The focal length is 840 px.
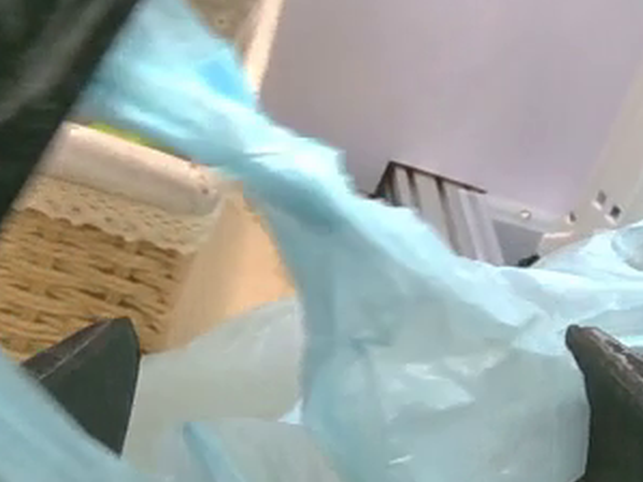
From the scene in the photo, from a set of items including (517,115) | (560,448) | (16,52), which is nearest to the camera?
(16,52)

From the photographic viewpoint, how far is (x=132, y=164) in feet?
1.091

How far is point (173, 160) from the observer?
0.338 m

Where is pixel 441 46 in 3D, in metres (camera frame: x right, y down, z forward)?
(0.100, -0.162, 0.684)

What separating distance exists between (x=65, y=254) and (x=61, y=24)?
1.052 feet

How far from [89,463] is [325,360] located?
3.8 cm

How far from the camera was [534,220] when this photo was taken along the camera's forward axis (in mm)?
774

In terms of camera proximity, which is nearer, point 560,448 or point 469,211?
point 560,448

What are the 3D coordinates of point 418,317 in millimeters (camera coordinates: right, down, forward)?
(13, 10, 115)

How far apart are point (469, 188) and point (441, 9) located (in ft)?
0.600

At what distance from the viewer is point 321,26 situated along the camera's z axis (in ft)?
2.202

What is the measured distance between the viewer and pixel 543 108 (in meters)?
0.726

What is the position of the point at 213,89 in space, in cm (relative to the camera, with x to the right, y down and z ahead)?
(-1.0, -1.4, 7.7)

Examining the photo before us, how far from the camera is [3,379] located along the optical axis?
7.6 centimetres

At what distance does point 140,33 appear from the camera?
0.072 metres

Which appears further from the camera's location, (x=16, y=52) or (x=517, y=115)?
(x=517, y=115)

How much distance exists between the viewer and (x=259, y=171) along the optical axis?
81mm

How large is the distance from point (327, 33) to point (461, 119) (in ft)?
0.473

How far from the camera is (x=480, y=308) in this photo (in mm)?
120

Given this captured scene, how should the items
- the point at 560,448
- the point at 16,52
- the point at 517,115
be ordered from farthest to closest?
the point at 517,115 → the point at 560,448 → the point at 16,52

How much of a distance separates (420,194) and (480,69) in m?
0.122

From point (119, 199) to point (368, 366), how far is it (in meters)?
0.245
